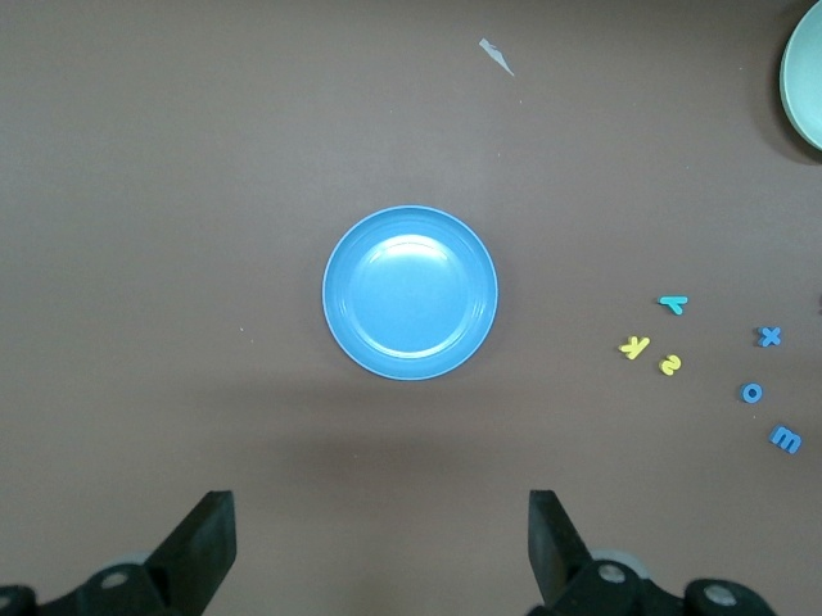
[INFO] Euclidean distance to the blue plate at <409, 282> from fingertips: 425 mm.
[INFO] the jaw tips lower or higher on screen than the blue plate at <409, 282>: Lower.
